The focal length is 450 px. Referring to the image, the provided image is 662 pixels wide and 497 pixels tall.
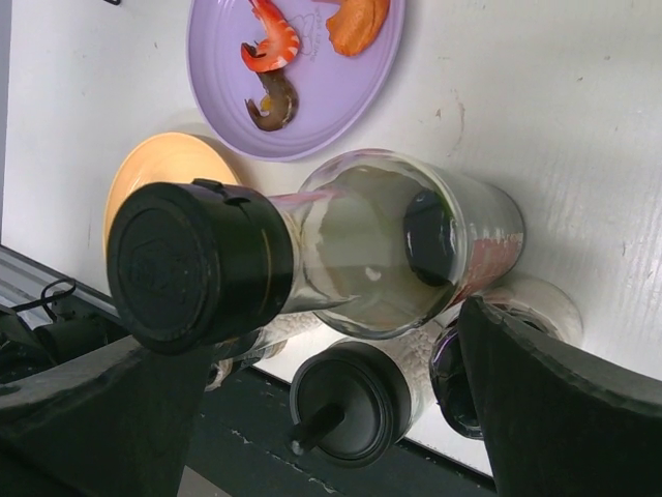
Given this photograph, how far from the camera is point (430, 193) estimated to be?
14.1 centimetres

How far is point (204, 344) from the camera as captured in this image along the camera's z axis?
0.081 meters

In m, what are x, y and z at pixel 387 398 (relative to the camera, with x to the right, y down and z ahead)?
(0.028, 0.074, 0.218)

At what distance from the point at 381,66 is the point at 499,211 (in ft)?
0.506

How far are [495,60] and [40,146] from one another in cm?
54.5

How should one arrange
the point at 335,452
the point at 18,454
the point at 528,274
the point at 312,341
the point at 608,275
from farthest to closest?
the point at 312,341
the point at 528,274
the point at 608,275
the point at 335,452
the point at 18,454

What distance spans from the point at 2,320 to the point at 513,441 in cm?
51.2

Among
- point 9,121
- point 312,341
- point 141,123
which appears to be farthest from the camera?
point 9,121

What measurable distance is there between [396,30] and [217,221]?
270 millimetres

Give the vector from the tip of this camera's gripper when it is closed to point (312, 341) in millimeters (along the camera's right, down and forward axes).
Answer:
(-17, 57, 217)

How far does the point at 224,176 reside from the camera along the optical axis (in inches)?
15.15

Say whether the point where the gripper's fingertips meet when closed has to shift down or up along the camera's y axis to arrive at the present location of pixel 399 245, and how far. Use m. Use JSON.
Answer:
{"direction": "up", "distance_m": 0.020}

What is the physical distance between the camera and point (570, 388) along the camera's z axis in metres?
0.077

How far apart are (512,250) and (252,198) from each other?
17.9 centimetres

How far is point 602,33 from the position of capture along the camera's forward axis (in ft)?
0.822

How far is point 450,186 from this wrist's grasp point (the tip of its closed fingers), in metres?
0.055

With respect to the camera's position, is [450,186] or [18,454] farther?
[450,186]

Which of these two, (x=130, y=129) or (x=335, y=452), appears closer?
(x=335, y=452)

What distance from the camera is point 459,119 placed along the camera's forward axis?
0.295 meters

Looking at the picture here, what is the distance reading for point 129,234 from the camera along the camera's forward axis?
0.083 m

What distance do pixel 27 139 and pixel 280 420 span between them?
0.489 meters

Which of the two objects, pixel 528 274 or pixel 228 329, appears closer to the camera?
pixel 228 329

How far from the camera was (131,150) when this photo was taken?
0.470 meters

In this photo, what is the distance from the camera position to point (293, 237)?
92 millimetres

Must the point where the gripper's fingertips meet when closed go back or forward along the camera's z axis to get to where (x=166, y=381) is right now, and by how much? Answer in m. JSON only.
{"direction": "back", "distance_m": 0.042}

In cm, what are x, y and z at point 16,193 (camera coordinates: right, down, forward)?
(-42.1, -7.4, 60.2)

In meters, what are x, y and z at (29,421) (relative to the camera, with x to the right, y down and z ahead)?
(-0.041, 0.024, 0.061)
